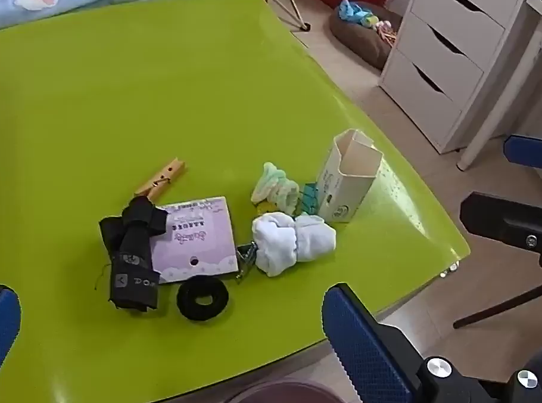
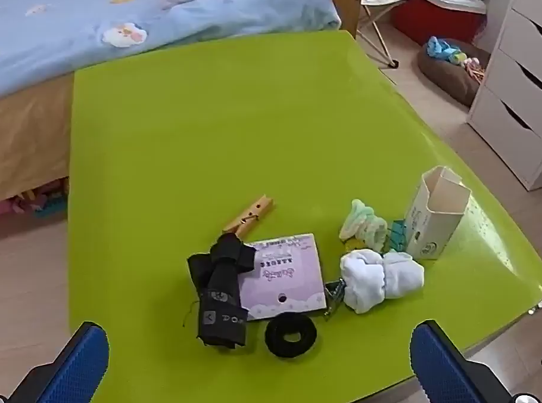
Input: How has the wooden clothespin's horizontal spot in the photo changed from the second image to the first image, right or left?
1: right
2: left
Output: 2
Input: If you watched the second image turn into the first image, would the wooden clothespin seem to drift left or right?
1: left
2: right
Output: 1
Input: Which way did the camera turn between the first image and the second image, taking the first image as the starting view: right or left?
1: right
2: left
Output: 2
